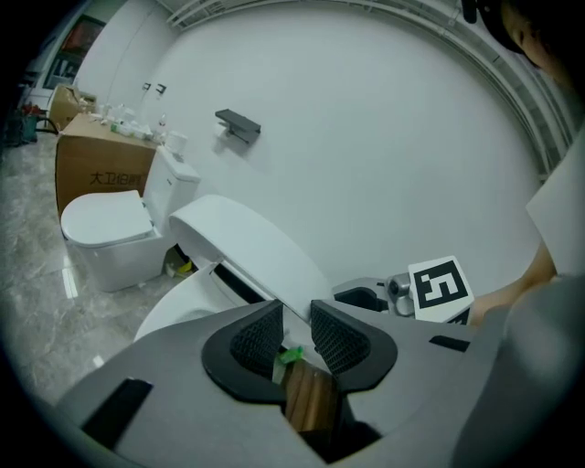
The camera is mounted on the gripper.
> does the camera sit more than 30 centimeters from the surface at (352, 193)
yep
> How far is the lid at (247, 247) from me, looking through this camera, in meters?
It's 0.104 meters away.
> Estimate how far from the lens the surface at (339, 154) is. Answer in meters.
Roughly 0.537 meters.
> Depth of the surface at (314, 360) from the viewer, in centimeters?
I'd estimate 74.0 centimeters.
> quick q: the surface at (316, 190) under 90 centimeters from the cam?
yep
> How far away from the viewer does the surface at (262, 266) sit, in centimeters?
Roughly 10.2 centimeters.
